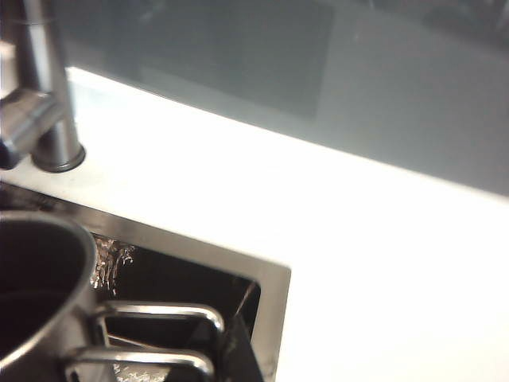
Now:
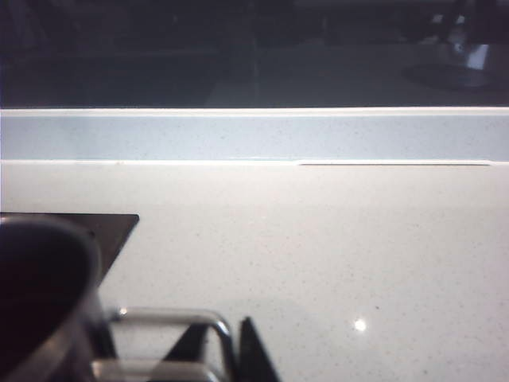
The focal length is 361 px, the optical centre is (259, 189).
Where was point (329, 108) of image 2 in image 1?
[476, 197]
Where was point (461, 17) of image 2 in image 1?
out of view
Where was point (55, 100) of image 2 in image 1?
[219, 104]
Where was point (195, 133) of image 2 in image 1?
[344, 179]
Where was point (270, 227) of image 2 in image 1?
[406, 318]
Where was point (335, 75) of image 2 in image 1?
[497, 171]
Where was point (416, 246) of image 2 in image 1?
out of view
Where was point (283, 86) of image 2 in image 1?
[444, 163]
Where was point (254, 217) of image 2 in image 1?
[391, 300]
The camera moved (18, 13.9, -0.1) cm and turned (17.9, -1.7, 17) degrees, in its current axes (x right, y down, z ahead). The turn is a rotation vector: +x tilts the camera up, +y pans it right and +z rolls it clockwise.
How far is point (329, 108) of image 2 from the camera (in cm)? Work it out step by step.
In image 1: (476, 197)
Lens distortion: small
Corrected for the turn = (476, 197) rotated by (-17.9, 1.7, -17) degrees = (507, 243)
Parallax in x = 507 - 329 = 178 px
Pixels from centre = 507 - 259 = 248 px
Depth = (focal length · move right - pixels from centre · move ahead) / parallax = (361 · 18 - 248 · (-0.1)) / 178 = (6498 - (-24.8)) / 178 = 6522.8 / 178 = 36.6 cm
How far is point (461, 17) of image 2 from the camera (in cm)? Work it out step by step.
In image 1: out of view, so can't triangulate
Estimated depth ≈ 33.6 cm
